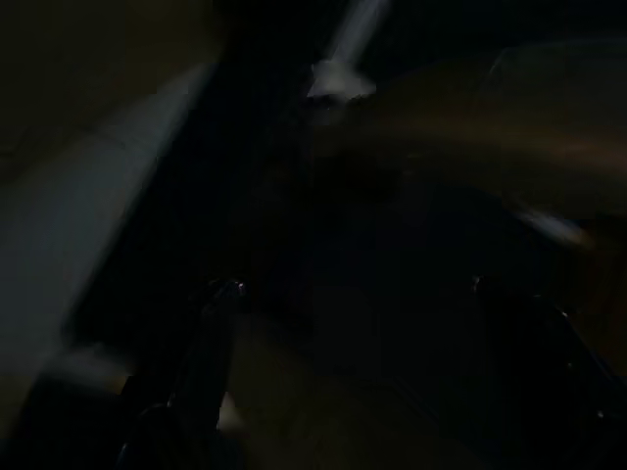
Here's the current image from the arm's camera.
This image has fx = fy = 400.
- What is the depth value of point (x=191, y=39) (millimetres)?
= 743
- depth of point (x=160, y=86)
(Unit: millimetres)
= 727
- How far from point (x=191, y=39) is point (x=160, y=86) (millimetres)?
= 110
